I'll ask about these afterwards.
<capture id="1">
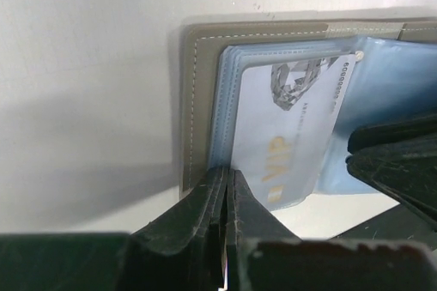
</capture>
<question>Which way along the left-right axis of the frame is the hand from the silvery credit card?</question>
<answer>Left</answer>
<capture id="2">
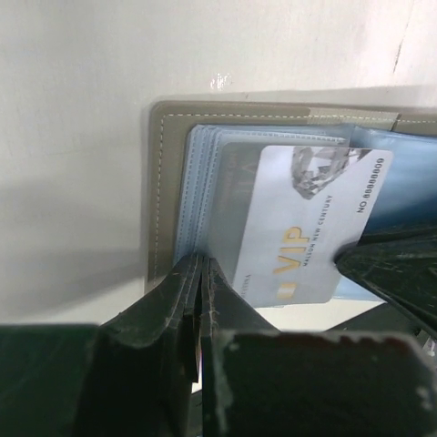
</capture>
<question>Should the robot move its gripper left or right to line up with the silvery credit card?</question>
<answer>Right</answer>
